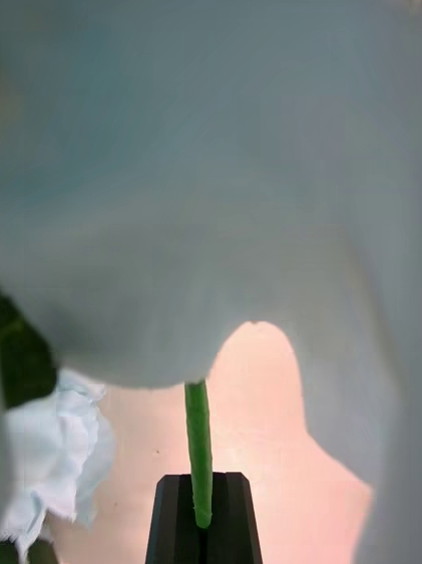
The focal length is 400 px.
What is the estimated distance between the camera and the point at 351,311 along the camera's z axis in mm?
192

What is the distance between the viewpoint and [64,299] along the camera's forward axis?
0.594 ft

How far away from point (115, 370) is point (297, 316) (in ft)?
0.301

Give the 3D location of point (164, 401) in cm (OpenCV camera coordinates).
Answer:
(-2.3, 6.0, 19.4)

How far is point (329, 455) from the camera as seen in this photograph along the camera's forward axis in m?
0.199

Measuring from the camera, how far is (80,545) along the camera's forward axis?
0.200m

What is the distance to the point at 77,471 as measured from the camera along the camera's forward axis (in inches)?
5.25

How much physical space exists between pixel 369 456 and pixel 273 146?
0.161 meters

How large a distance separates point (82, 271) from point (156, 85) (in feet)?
0.301

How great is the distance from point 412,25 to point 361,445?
19.8 centimetres

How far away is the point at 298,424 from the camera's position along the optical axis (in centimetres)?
19.7

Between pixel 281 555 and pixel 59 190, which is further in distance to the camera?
pixel 281 555

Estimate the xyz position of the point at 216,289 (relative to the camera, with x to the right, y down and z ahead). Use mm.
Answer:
(2, 4, 191)

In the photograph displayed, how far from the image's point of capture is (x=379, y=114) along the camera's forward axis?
0.187 meters

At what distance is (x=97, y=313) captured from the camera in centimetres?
18.2

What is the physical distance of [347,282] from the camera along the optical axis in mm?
191

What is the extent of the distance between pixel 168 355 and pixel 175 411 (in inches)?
1.17

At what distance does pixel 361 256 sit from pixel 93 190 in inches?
5.14

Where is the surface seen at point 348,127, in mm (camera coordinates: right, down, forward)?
(64, -72, 188)
